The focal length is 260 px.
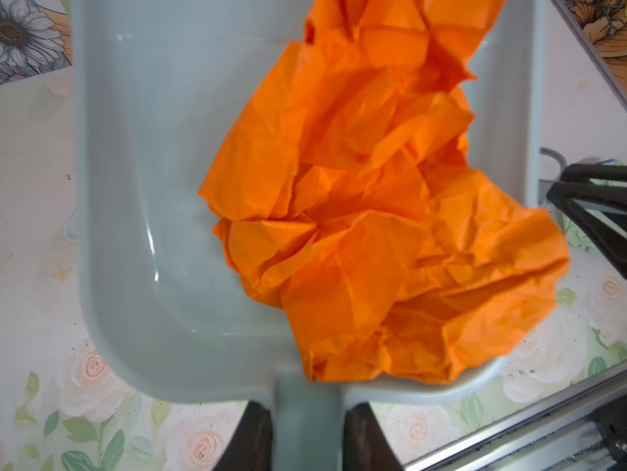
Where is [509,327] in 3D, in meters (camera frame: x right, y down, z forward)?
(0.052, 0.023, 0.072)

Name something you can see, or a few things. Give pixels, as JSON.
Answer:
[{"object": "large orange paper wad", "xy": [368, 228]}, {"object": "grey-blue dustpan", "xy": [152, 203]}]

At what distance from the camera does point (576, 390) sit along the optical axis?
37.2 cm

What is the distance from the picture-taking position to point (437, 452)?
0.351 m

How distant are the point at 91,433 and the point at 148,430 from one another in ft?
0.232

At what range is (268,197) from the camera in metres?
0.077

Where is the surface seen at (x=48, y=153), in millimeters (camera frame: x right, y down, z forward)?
(-427, -123, 412)

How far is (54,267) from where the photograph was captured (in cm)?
37.6

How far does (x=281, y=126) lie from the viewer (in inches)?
2.87

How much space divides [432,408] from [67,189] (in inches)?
23.91

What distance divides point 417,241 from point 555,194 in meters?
0.223

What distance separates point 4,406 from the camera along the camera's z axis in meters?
0.338

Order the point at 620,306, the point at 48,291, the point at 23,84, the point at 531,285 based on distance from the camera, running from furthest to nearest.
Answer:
the point at 23,84 → the point at 620,306 → the point at 48,291 → the point at 531,285

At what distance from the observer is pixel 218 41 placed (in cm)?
9.0

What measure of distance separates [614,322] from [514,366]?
165 millimetres

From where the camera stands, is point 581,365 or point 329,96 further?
point 581,365

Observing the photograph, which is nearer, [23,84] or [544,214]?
[544,214]

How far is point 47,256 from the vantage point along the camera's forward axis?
379 mm
